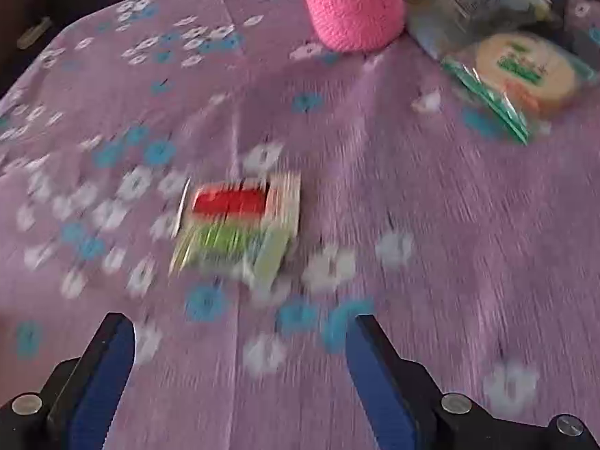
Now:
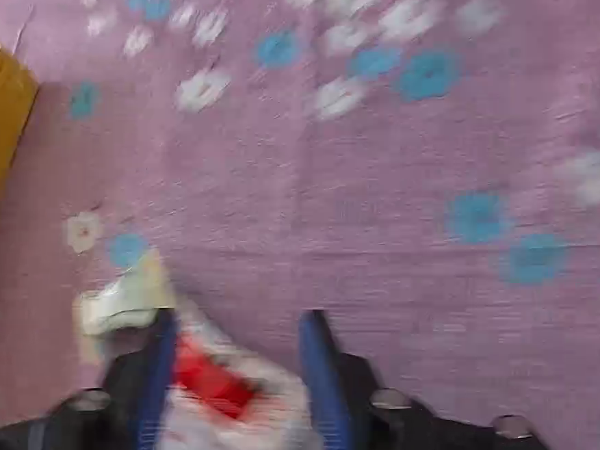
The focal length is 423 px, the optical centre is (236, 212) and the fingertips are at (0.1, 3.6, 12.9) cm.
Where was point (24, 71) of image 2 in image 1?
out of view
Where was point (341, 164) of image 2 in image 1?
[272, 421]
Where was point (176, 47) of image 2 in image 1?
[111, 294]
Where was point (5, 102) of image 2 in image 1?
out of view
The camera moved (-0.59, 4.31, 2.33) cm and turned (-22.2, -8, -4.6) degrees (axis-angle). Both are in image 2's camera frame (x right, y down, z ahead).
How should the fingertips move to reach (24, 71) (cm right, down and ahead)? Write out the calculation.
Match in image 1: out of view, so can't triangulate
Depth by eye ≈ 26.0 cm
Right of the camera ≈ -15.0 cm
Down from the camera ≈ -10.0 cm
From the fingertips = (right, down, depth) - fingertips = (-15.0, -10.0, 26.0) - (0.1, 3.6, 12.9) = (-15.1, -13.6, 13.1) cm
Is that point where the fingertips would close? no
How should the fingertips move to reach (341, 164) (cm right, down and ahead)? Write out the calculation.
Match in image 1: (272, 421)
Lens distortion: too large to triangulate
Depth by eye ≈ 16.6 cm
Right of the camera = (x - centre x) × depth / focal length = (341 - 236) × 16.6 / 423 = 4.1 cm
Down from the camera = (y - centre y) × depth / focal length = (164 - 212) × 16.6 / 423 = -1.9 cm
From the fingertips = (right, down, depth) - fingertips = (4.1, -1.9, 16.6) - (0.1, 3.6, 12.9) = (4.0, -5.5, 3.7) cm
Is that point where the fingertips would close? no
